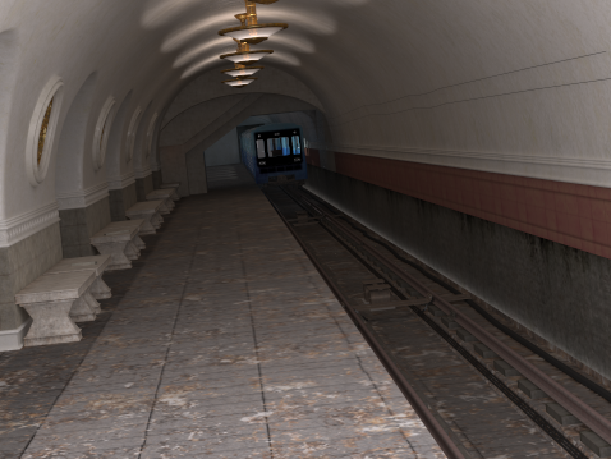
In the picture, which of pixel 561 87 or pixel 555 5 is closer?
pixel 555 5

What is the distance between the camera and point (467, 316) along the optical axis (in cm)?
1471

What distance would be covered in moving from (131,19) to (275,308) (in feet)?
16.2

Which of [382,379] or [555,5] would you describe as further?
[555,5]

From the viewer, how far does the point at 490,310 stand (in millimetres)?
16305

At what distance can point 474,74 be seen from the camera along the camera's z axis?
14.4 m

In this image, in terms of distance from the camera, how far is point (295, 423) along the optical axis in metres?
7.07

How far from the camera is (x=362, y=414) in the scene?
714 centimetres

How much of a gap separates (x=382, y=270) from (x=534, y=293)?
743cm

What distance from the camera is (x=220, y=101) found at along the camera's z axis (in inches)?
1412

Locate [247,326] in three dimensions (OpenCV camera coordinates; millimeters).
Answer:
(-550, 908, 10729)

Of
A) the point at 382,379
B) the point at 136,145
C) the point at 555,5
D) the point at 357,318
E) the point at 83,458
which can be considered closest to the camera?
the point at 83,458

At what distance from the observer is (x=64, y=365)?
968 centimetres

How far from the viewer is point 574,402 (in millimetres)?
10209

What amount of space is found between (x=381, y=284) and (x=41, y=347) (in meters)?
8.91

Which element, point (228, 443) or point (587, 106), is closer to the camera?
point (228, 443)

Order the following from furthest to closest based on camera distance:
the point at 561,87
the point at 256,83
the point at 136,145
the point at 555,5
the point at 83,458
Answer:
1. the point at 256,83
2. the point at 136,145
3. the point at 561,87
4. the point at 555,5
5. the point at 83,458

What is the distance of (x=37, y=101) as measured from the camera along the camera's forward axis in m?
11.6

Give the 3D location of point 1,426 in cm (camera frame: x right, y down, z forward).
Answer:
(-206, 133, 769)

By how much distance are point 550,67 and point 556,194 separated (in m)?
1.58

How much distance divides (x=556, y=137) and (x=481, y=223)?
15.5 feet

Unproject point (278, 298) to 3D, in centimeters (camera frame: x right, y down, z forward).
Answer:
(-30, 74, 1232)

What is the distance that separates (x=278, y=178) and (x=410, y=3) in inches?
1272
